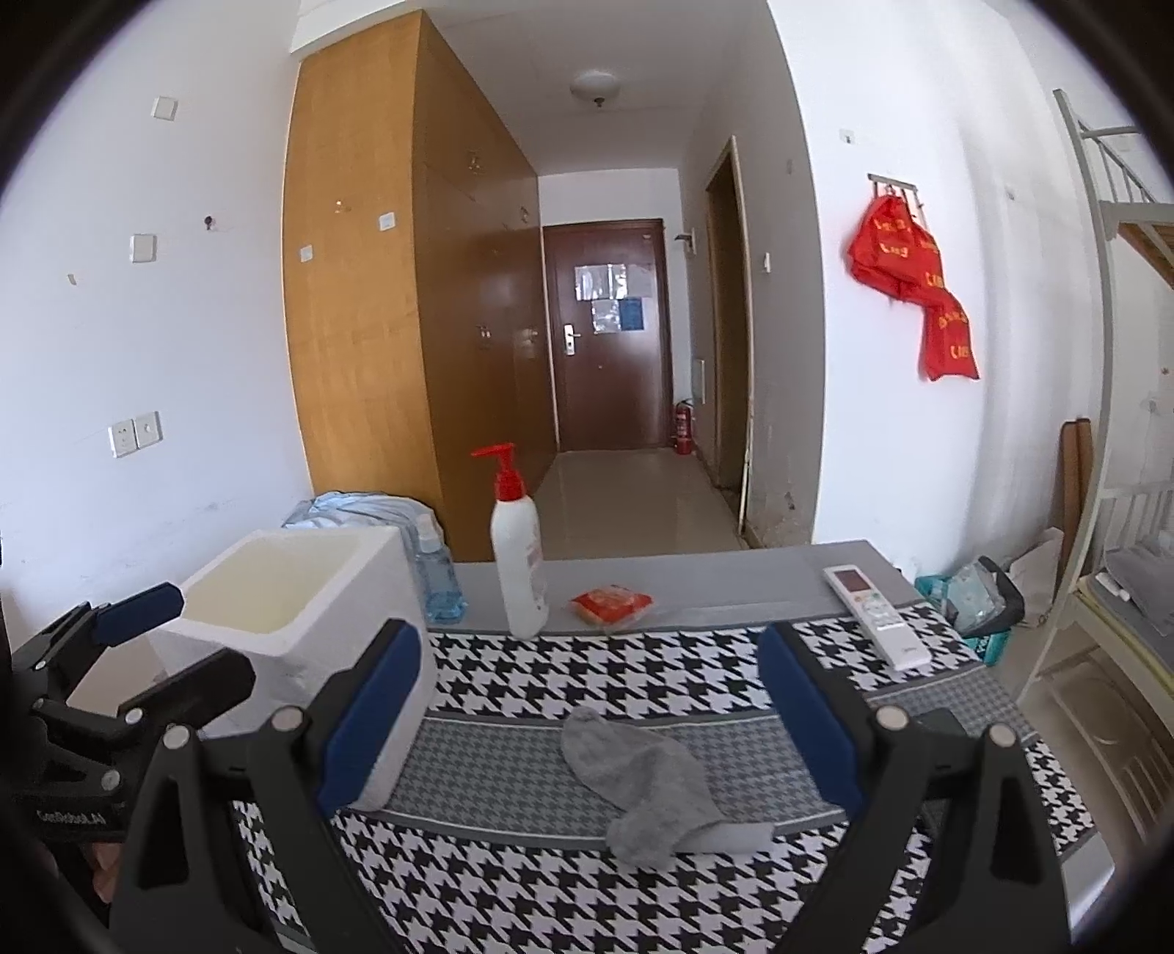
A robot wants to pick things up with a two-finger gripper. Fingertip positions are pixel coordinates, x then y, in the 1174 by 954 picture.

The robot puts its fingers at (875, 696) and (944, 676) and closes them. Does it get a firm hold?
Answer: No

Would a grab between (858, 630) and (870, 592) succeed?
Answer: No

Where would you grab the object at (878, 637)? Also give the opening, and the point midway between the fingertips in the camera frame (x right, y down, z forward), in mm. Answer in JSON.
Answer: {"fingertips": [[836, 622], [902, 613]], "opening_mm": 87, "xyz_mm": [307, 129, 407]}

